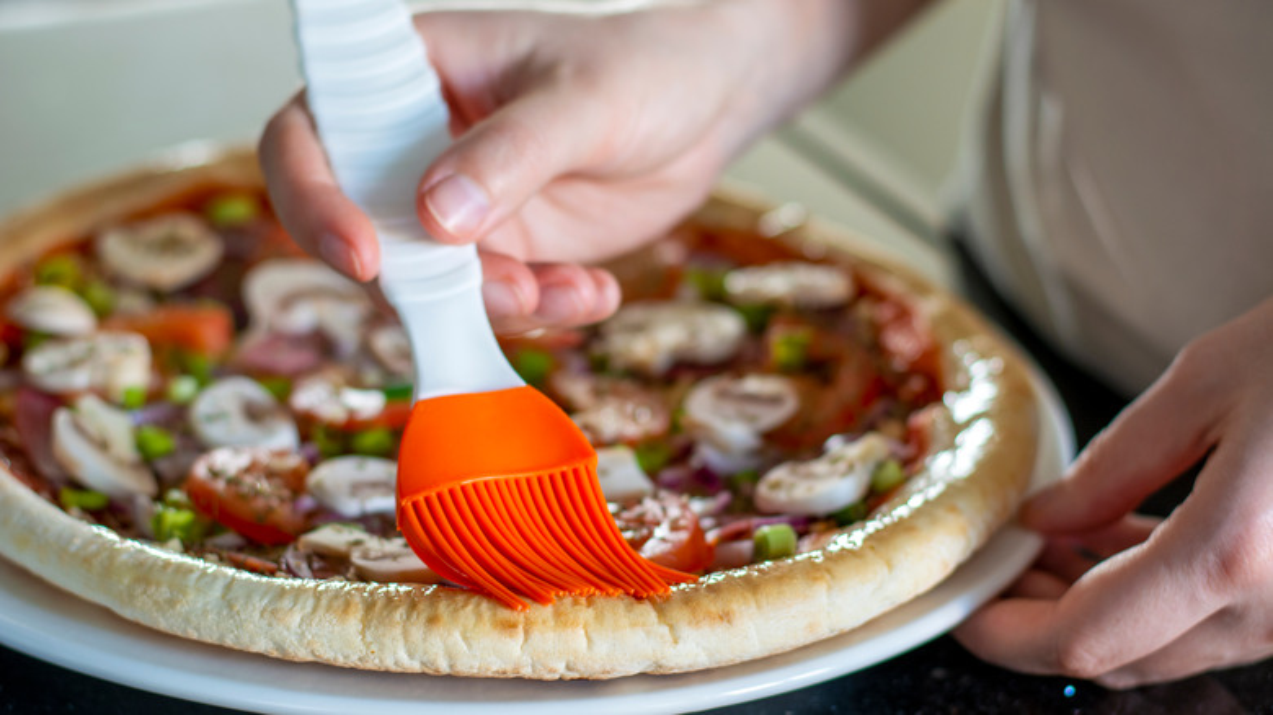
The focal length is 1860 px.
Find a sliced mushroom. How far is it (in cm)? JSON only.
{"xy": [671, 335], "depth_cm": 54.8}
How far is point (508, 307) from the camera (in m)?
0.442
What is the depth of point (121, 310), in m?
0.566
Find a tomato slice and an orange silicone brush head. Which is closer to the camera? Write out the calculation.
Tomato slice: pixel (183, 327), depth ≈ 54.7 cm
Orange silicone brush head: pixel (513, 501), depth ≈ 38.3 cm
Depths: 38.3 < 54.7
Closer: orange silicone brush head
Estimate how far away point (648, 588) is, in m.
0.387
